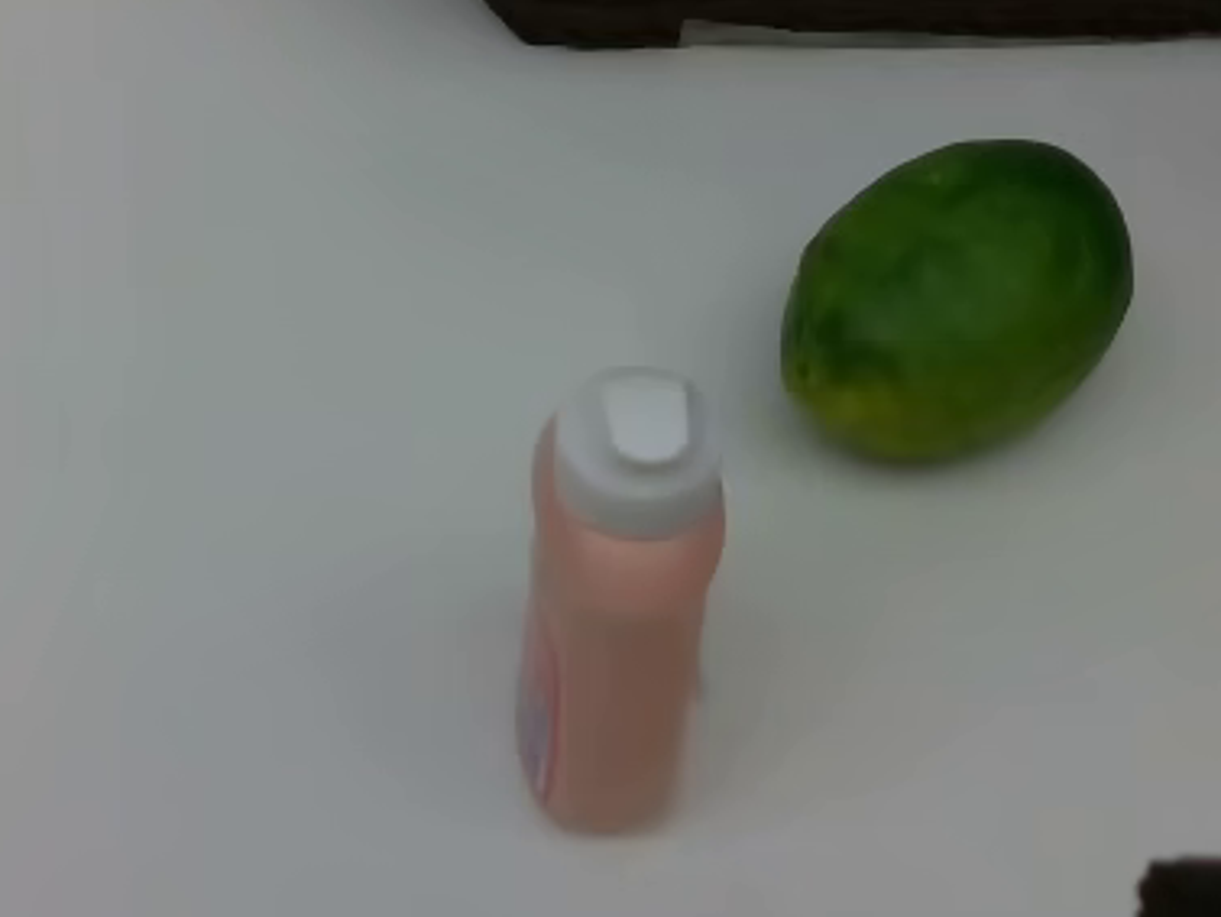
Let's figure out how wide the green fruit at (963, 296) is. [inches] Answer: roughly 3.1 inches
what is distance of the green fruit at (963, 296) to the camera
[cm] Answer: About 40.9 centimetres.
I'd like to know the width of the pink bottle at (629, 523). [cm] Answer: I'd put it at 3.1 centimetres.
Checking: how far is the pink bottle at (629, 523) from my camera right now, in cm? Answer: Depth: 31.8 centimetres.
